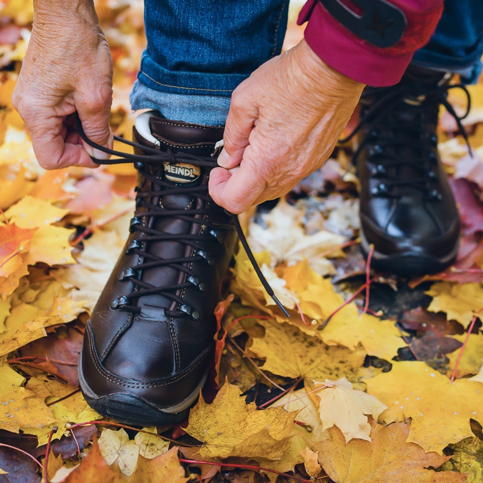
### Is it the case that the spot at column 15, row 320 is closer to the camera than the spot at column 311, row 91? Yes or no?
No

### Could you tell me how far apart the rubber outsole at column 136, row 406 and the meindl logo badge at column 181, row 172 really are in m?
0.22

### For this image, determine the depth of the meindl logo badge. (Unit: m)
0.67

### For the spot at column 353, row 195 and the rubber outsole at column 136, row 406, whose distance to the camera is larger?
spot at column 353, row 195

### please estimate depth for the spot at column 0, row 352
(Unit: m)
0.62

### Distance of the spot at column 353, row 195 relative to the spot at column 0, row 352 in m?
0.53

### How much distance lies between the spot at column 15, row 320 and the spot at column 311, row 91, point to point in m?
0.37

